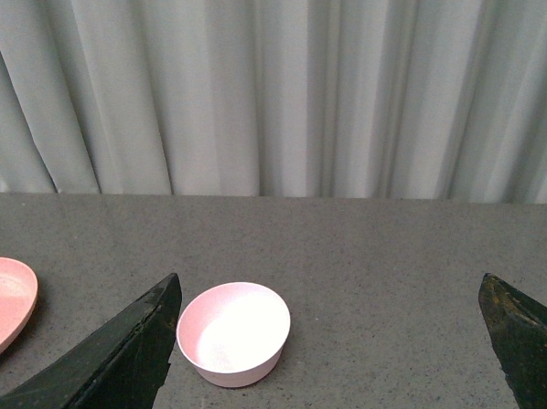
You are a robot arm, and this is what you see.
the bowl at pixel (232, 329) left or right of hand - Left
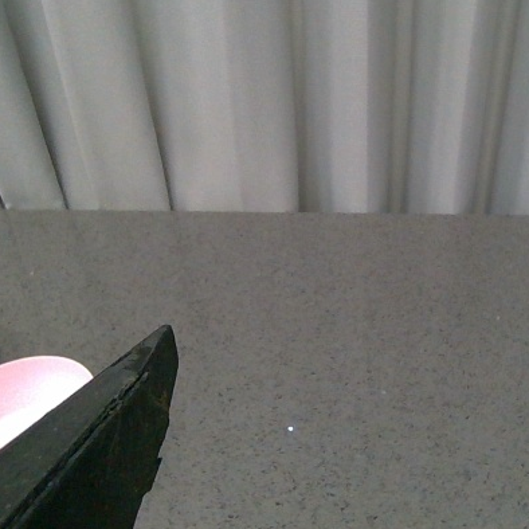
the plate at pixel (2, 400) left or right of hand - Left
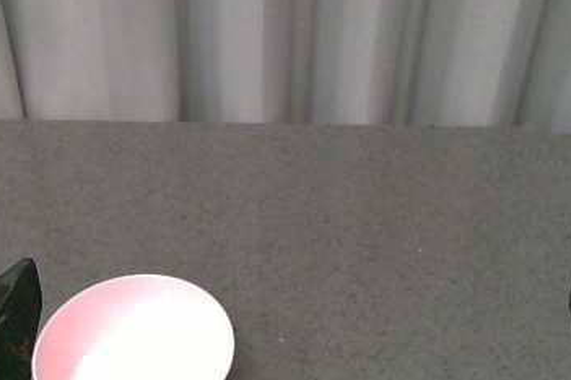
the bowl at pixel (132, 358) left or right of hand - Left
